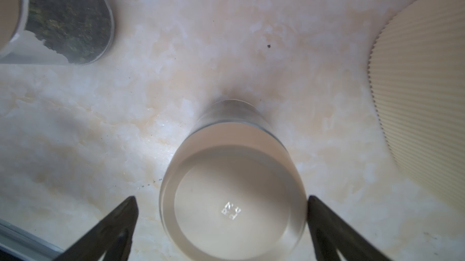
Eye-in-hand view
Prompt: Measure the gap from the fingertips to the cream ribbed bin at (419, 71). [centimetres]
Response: Approximately 18.1 centimetres.

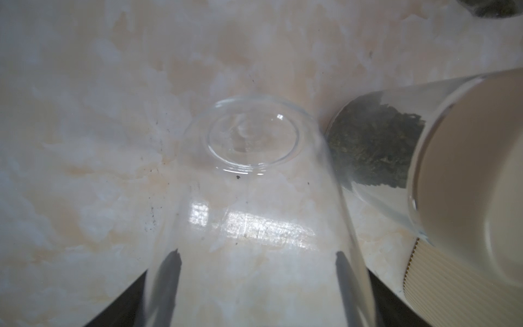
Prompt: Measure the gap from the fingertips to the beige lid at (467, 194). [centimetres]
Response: Approximately 8.8 centimetres.

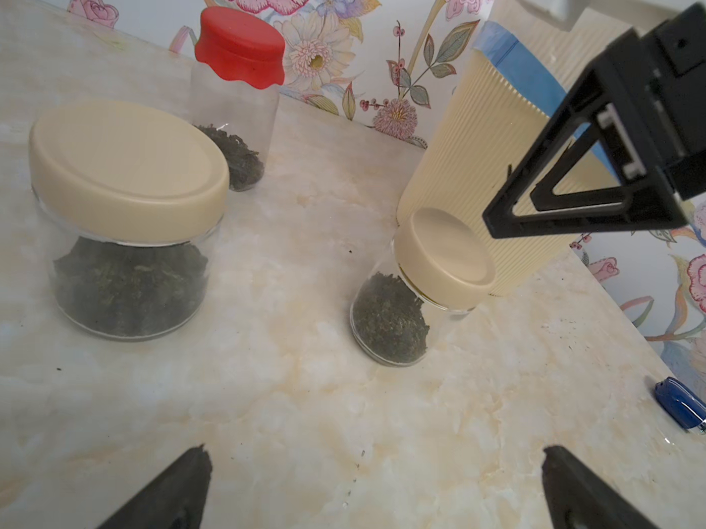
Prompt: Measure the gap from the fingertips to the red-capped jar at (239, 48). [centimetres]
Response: Approximately 29.1 centimetres.

